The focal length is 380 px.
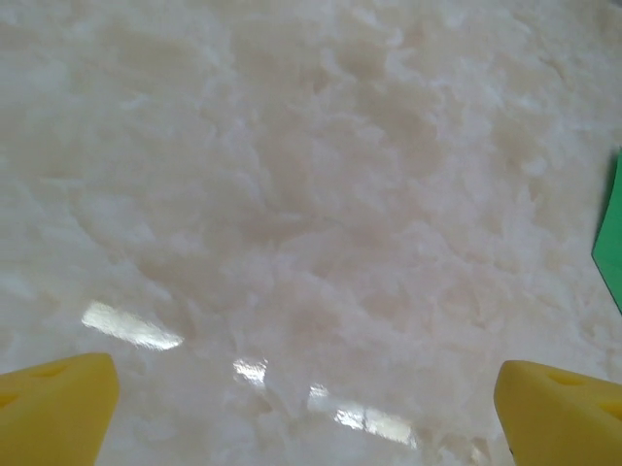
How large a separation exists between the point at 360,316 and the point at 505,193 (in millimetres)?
145

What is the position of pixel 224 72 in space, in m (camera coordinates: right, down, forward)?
(-0.053, -0.107, 0.249)

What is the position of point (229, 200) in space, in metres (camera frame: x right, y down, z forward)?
(-0.044, -0.021, 0.228)

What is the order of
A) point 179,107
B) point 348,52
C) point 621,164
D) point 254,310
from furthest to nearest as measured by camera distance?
point 621,164 > point 348,52 > point 179,107 > point 254,310

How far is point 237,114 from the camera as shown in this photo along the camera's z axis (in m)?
0.243

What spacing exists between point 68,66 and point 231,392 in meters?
0.213

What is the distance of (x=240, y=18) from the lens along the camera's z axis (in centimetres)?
26.3

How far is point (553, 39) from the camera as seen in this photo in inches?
13.07

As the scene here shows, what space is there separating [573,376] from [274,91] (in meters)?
0.227

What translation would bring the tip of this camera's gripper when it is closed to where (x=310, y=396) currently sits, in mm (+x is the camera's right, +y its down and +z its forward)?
(2, 54, 115)

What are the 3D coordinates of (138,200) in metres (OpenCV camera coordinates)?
(-0.094, -0.020, 0.216)

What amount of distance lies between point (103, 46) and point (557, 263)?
0.337 meters

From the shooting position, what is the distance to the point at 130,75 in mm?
234

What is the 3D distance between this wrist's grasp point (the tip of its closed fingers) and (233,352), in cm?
12.2

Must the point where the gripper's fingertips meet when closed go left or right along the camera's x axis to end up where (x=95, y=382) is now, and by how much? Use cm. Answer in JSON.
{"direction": "left", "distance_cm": 4.8}

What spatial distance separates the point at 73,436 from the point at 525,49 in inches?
15.40

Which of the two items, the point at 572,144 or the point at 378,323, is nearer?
the point at 378,323

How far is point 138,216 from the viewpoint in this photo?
214 mm

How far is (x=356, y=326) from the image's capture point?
8.85 inches

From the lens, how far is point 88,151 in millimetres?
217

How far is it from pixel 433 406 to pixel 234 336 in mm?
123

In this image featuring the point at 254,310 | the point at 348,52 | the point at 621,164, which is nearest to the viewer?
the point at 254,310

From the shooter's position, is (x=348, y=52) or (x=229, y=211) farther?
(x=348, y=52)

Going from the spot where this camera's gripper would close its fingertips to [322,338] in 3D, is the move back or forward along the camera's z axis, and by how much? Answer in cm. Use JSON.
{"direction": "forward", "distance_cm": 12.5}

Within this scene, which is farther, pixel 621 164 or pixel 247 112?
pixel 621 164

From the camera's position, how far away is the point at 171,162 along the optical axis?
0.226 m

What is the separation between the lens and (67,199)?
20.8 centimetres
